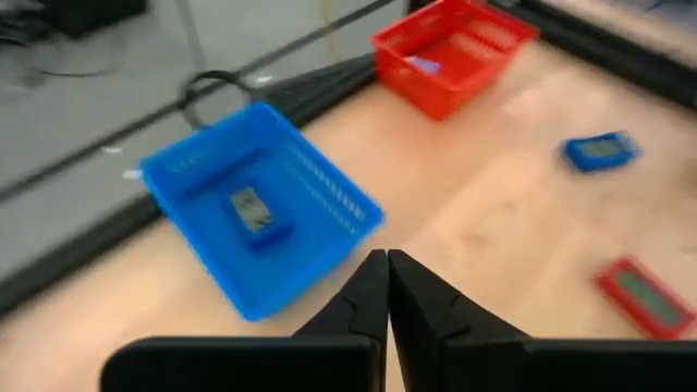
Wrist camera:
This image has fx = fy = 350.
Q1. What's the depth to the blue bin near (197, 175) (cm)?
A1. The distance from the camera to the blue bin near (197, 175) is 28.7 centimetres.

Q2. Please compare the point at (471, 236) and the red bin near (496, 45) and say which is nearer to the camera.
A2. Looking at the point at (471, 236) and the red bin near (496, 45), the camera sits closer to the point at (471, 236).

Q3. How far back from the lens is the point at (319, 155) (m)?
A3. Measured from the camera, the point at (319, 155) is 0.270 metres away.

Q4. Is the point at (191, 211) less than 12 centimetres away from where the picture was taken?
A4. no

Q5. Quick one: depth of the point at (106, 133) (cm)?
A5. From the viewpoint of this photo, the point at (106, 133) is 137.4 centimetres away.

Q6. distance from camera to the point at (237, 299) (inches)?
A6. Relative to the camera, the point at (237, 299) sits at a depth of 8.4 inches.

